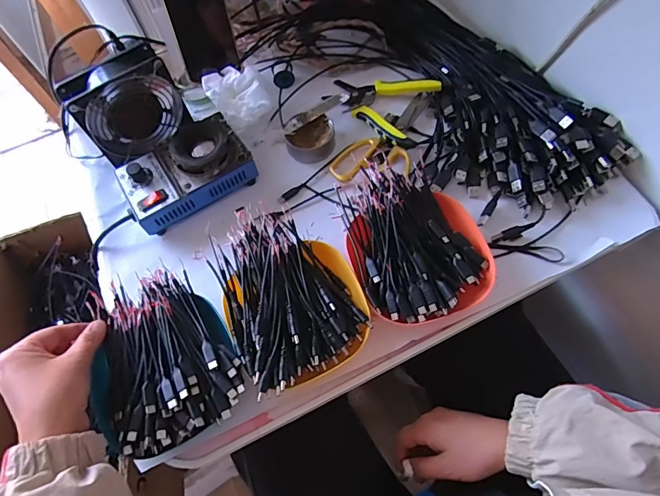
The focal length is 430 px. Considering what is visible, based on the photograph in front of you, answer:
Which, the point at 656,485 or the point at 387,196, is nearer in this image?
the point at 656,485

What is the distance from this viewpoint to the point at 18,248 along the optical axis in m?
0.721

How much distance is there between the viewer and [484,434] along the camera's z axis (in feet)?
1.327

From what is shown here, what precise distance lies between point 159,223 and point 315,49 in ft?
1.079

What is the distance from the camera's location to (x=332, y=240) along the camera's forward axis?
1.611 ft

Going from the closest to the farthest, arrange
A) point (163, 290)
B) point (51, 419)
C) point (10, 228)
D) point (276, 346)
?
point (51, 419) < point (276, 346) < point (163, 290) < point (10, 228)

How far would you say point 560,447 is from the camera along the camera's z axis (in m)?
0.352

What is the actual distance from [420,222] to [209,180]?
0.245 meters

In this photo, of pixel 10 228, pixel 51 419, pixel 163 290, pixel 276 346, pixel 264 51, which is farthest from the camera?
pixel 10 228

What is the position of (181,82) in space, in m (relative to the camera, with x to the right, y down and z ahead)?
(-0.206, -0.230, 0.595)

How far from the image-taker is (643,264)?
0.535m

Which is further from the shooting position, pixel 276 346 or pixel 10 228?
pixel 10 228

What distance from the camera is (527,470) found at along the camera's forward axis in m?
0.379

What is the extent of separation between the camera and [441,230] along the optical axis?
44.9 cm

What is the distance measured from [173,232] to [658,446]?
50.2 centimetres

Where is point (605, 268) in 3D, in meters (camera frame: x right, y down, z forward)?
(0.381, 0.029, 0.595)

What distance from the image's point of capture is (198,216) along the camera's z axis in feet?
1.707

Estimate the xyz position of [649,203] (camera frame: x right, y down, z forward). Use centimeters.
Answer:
(35.8, -5.0, 48.1)

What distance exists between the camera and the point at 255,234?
44.5 cm

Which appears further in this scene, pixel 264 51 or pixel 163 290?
pixel 264 51

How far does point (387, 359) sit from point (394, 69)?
0.395 meters

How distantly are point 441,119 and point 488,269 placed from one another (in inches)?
8.34

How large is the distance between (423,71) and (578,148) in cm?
22.0
